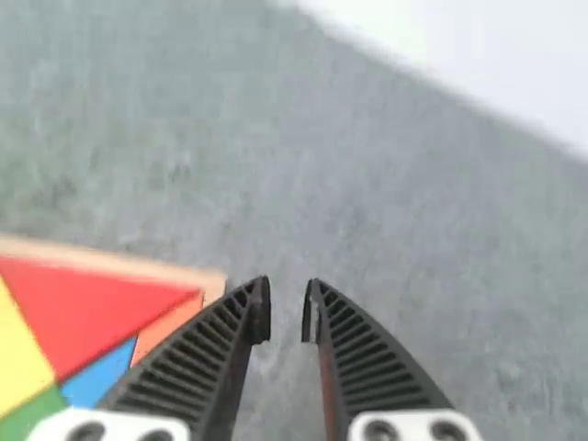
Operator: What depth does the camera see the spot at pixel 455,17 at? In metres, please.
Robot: 0.339 m.
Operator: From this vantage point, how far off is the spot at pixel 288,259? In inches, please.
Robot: 9.3 in.
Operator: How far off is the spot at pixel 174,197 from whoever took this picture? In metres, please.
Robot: 0.240 m.
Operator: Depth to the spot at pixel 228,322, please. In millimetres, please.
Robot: 110 mm.
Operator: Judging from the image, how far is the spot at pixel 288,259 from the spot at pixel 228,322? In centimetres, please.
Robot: 12.8 cm.
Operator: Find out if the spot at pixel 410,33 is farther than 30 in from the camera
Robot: Nope.
